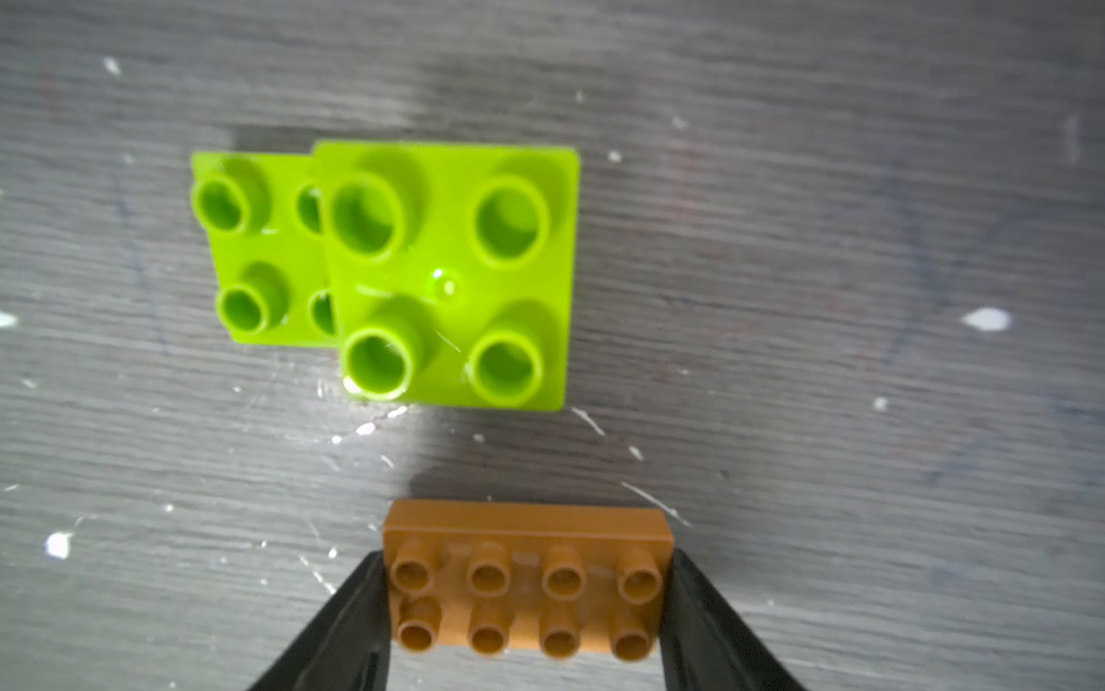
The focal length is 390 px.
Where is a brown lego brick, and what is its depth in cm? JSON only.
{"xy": [504, 577], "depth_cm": 7.9}
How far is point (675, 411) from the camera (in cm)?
8.1
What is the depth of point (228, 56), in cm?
6.5
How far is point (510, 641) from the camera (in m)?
0.086
